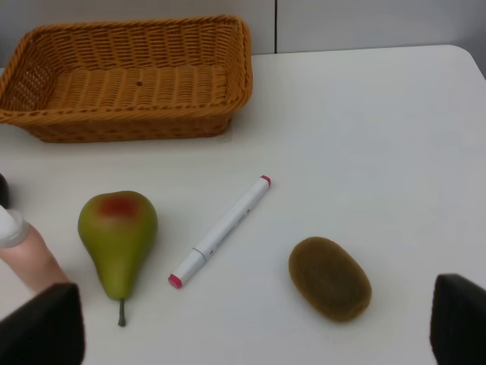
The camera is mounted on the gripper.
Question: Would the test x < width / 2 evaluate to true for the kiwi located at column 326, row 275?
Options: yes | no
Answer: no

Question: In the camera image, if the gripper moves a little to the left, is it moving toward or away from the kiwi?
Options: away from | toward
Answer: away from

